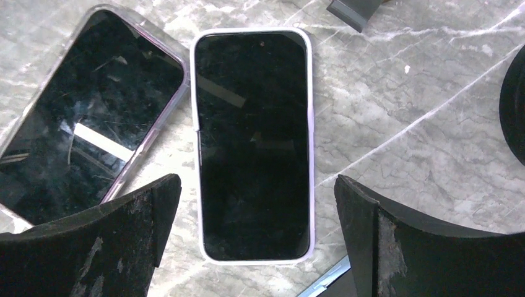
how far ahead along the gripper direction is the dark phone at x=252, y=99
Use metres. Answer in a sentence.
In the pointing direction, the distance still to close between the jaws and the dark phone at x=252, y=99 is 0.05 metres.

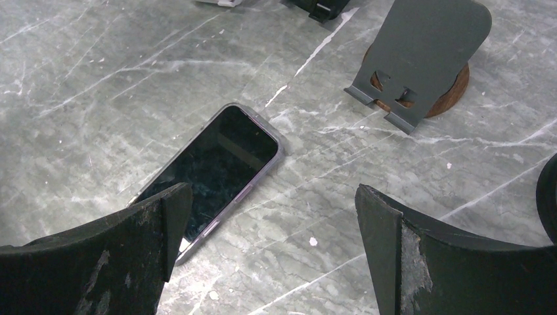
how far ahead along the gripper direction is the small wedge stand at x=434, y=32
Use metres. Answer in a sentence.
In the pointing direction, the distance still to close between the jaws and the small wedge stand at x=434, y=32 is 0.12 metres.

